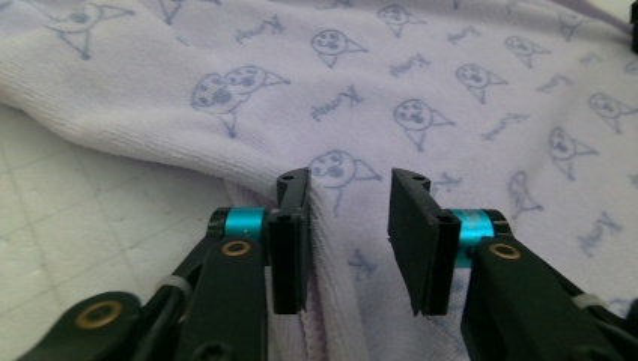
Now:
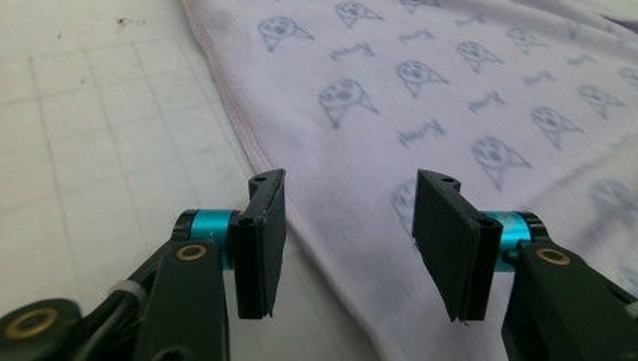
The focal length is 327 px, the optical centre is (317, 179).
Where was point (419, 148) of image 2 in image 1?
hidden
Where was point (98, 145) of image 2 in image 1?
out of view
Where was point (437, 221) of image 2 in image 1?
on the gripper
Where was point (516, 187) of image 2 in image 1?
hidden
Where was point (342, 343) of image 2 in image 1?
out of view
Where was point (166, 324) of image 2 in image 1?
on the gripper
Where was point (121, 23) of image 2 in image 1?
out of view
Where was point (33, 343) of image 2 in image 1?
on the gripper
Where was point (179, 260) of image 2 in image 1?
on the gripper
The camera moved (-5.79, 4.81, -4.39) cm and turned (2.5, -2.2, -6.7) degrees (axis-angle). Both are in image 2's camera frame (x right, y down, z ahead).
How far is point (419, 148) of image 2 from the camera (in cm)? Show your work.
Match in image 1: hidden, so can't triangulate
Depth ≈ 15.1 cm
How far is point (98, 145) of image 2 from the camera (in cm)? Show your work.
Match in image 1: out of view, so can't triangulate
Depth ≈ 12.0 cm
